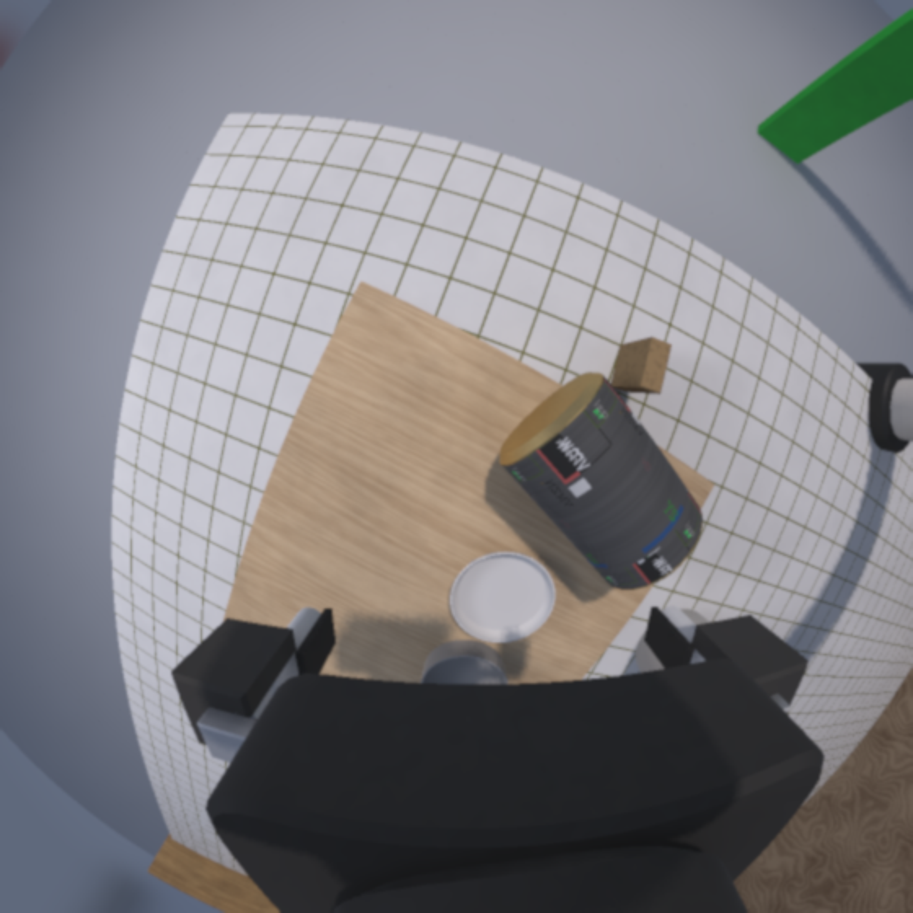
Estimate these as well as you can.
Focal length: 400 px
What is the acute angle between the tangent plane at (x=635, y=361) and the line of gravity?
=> About 0°
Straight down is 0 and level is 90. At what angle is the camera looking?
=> About 10°
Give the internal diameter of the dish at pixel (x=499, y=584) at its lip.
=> About 0.069 m
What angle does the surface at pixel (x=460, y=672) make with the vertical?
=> About 90°
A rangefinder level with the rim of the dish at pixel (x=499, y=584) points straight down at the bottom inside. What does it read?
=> About 0.008 m
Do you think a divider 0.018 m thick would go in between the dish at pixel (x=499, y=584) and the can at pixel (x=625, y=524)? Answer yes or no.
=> Yes
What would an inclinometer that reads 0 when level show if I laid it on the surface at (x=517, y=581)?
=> About 0°
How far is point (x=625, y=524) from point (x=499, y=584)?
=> About 0.112 m
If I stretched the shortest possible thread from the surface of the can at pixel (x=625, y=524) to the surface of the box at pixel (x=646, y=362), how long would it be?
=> About 0.011 m
